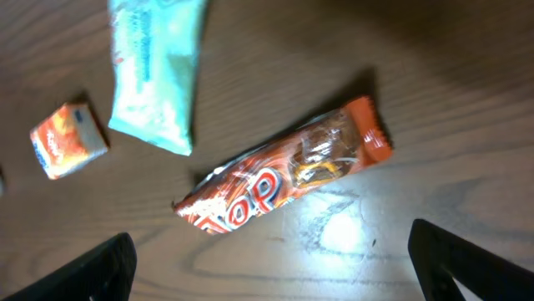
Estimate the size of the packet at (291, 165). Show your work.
True size ≈ 16.3 cm
Edges: (182, 216), (379, 125)
Size in the image = √((379 − 182)² + (216 − 125)²) = 217 px
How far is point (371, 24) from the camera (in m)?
0.16
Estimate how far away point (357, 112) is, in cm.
16.0
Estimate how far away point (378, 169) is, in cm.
18.3
